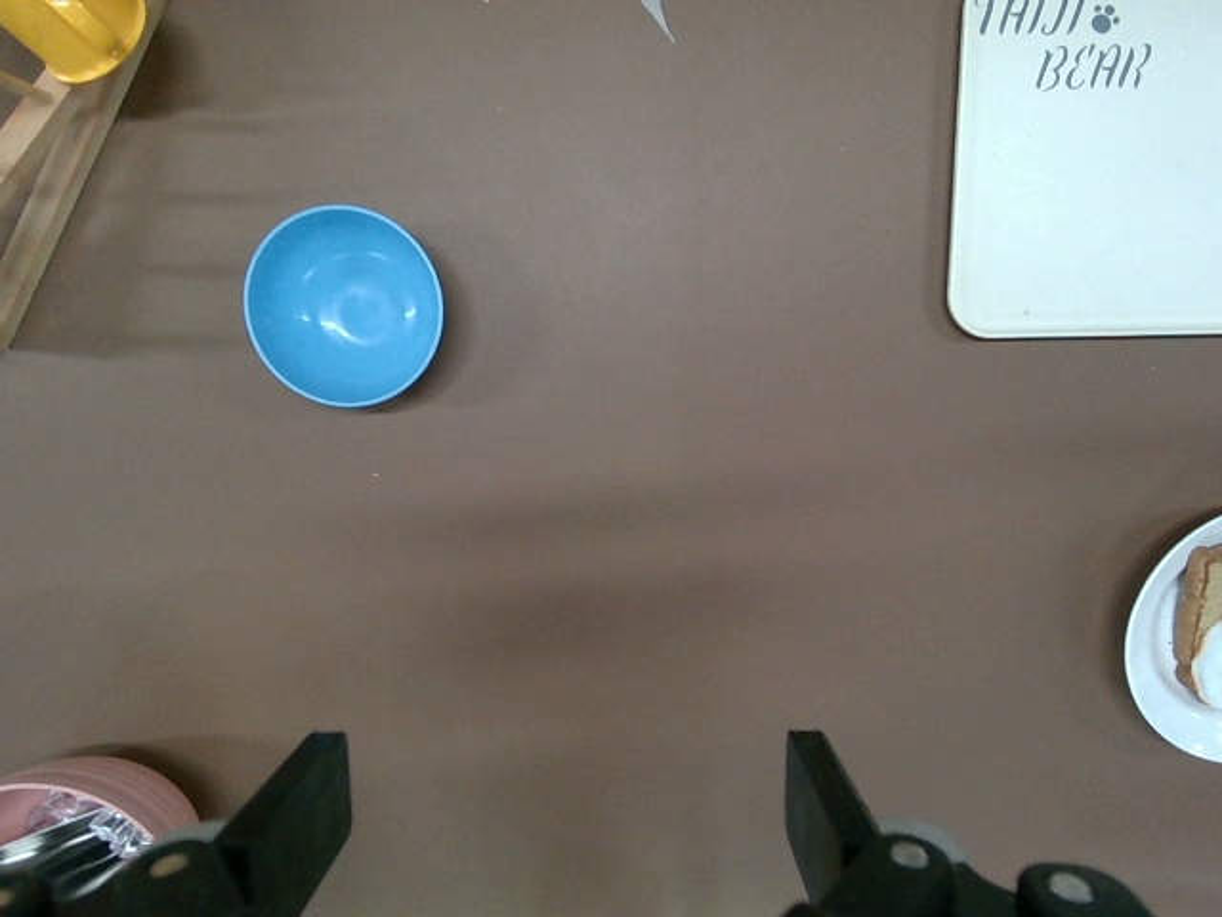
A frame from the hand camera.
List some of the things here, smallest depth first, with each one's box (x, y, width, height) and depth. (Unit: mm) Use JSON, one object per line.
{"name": "wooden rack", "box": [0, 0, 168, 350], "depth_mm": 494}
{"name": "blue bowl", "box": [244, 204, 199, 203], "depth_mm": 543}
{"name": "white tray", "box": [947, 0, 275, 338], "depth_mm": 549}
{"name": "pink bowl", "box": [0, 757, 199, 87], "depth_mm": 555}
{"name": "white plate", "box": [1125, 518, 97, 244], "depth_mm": 620}

